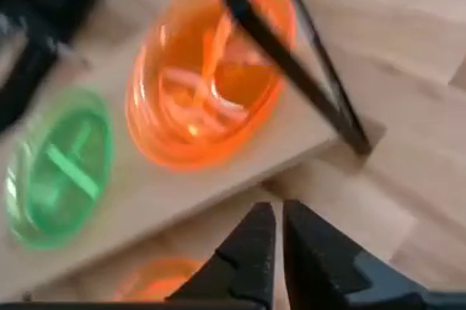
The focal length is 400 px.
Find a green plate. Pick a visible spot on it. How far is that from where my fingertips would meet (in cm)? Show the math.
Where the fingertips would meet: at (277, 218), depth ≈ 10.9 cm
Green plate: at (60, 166), depth ≈ 39.2 cm
Ahead = object depth − fingertip depth = 39.2 − 10.9 = 28.3 cm
Right of the fingertips ≈ -18.6 cm
Down from the fingertips ≈ -0.3 cm
Straight-line distance = √(ahead² + right² + down²) = √(28.3² + (-18.6)² + (-0.3)²) = 33.9 cm
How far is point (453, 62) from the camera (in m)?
0.274
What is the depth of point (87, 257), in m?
0.339
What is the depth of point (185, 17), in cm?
34.6
